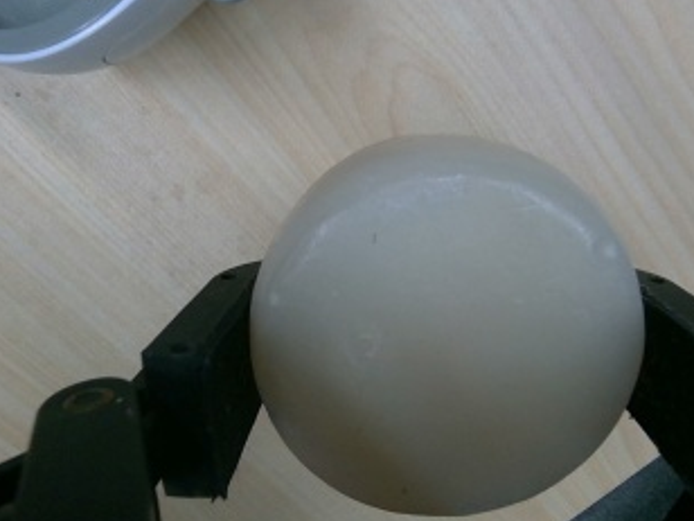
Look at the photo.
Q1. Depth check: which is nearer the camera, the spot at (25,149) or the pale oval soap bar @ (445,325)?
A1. pale oval soap bar @ (445,325)

